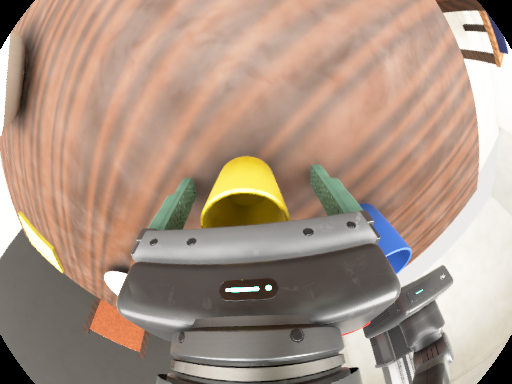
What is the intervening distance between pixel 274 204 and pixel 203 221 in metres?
0.060

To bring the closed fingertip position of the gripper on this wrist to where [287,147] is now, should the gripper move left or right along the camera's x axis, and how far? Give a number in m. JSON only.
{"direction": "right", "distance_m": 0.031}

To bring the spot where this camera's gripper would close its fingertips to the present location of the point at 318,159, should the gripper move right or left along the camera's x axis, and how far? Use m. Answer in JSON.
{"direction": "right", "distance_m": 0.062}

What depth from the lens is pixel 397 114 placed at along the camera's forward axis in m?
0.127

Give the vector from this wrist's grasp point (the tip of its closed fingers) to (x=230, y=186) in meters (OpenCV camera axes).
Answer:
(-0.011, 0.008, -0.063)

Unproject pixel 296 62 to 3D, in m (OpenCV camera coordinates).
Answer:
(0.031, -0.100, 0.109)

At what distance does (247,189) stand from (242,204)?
0.239ft

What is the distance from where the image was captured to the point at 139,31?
81 millimetres

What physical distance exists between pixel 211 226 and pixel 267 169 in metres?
0.061

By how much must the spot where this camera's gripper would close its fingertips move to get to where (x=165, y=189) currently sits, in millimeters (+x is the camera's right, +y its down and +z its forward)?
(-89, 9, 2)

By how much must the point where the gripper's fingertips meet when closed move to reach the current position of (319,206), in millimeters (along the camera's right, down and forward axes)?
(73, 27, 20)

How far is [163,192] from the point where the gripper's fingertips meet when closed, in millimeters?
94

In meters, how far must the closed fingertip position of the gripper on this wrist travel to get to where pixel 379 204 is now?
0.166

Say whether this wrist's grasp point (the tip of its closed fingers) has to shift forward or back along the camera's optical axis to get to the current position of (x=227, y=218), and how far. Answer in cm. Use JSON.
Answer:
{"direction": "back", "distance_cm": 1.8}

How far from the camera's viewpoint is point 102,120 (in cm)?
12.0

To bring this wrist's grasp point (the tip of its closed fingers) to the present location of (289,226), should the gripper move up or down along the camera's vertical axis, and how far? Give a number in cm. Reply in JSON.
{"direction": "down", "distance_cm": 2.6}

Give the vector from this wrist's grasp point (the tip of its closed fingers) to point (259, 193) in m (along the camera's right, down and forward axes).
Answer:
(0.006, 0.012, -0.066)

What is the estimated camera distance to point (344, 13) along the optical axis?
79 mm

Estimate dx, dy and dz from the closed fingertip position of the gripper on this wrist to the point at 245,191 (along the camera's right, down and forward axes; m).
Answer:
(-0.002, 0.011, -0.067)

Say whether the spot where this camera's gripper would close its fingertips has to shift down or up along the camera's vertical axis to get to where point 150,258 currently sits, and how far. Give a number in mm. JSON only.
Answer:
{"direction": "down", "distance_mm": 40}
